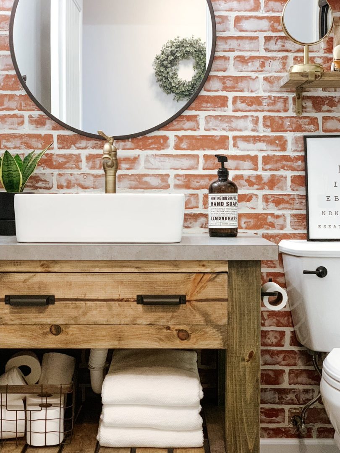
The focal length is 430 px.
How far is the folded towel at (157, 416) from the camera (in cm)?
119.2
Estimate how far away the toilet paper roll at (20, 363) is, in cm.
144.5
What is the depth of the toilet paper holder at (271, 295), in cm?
129.7
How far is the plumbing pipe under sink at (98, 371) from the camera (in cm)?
144.5
